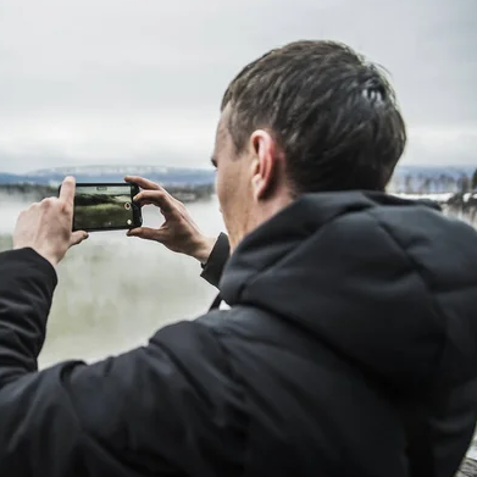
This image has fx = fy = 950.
Q: camera to the smartphone distance pls
[m]
A: 1.85 meters
